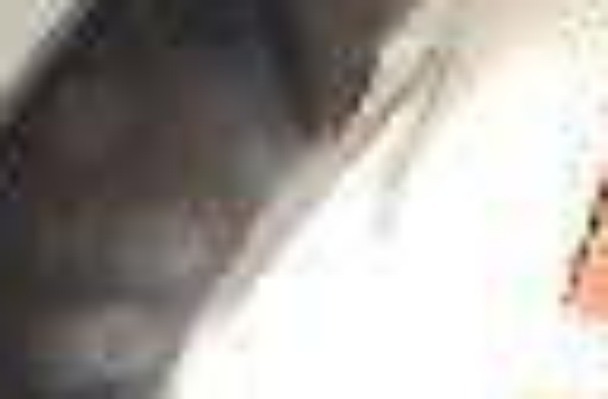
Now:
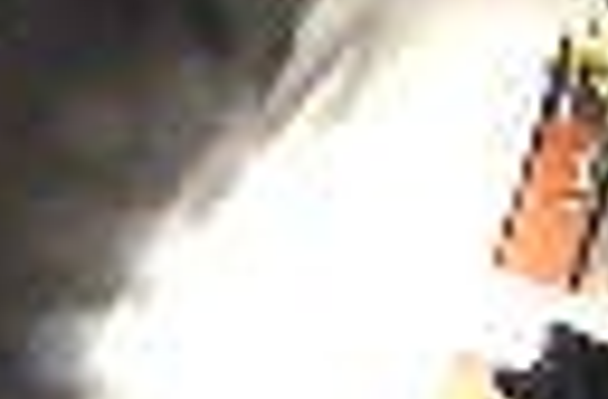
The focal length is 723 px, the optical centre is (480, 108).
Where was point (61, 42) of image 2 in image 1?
[150, 72]
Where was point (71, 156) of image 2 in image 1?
[150, 184]
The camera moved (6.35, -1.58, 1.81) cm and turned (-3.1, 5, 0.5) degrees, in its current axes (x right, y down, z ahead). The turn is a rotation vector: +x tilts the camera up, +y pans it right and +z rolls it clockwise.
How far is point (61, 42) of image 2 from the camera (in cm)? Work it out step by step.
Match in image 1: (150, 72)
Lens distortion: too large to triangulate
Depth ≈ 199.7 cm
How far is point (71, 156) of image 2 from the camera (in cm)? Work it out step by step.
Match in image 1: (150, 184)
Lens distortion: too large to triangulate
Depth ≈ 221.7 cm
